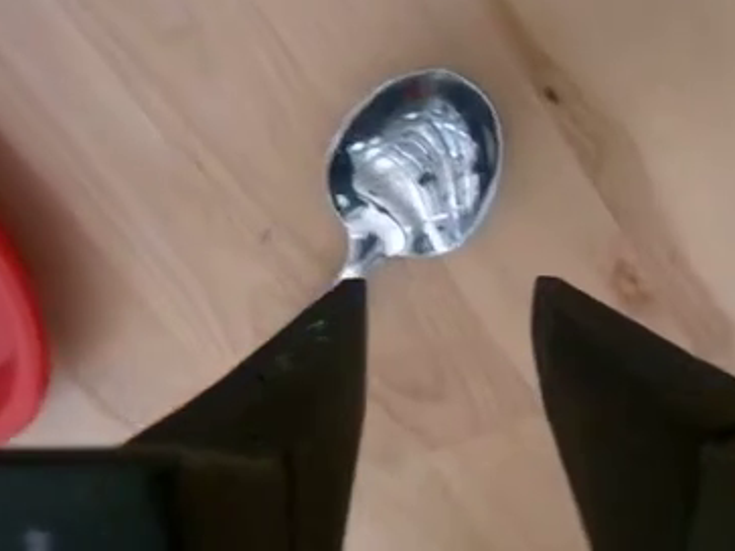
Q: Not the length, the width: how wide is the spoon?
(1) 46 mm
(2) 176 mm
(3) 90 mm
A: (1)
